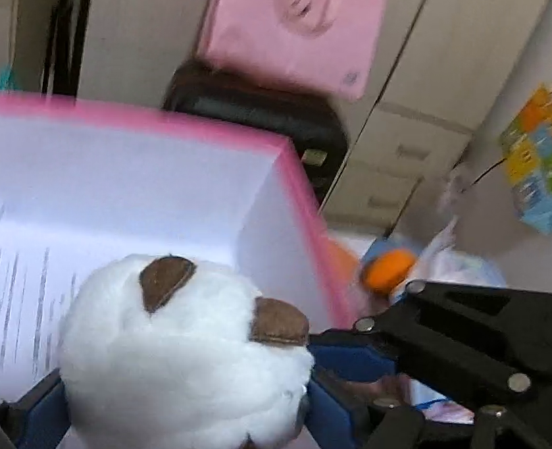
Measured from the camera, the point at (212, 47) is 83.8 cm away.
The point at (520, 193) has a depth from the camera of 97.0 cm.
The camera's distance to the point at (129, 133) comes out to 29.6 cm.
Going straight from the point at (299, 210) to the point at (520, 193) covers 85.2 cm.
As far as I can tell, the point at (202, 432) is 11.1 cm from the camera.
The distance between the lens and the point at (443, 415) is 31.1 cm.
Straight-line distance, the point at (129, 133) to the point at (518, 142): 97.5 cm.
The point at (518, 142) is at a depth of 101.3 cm.
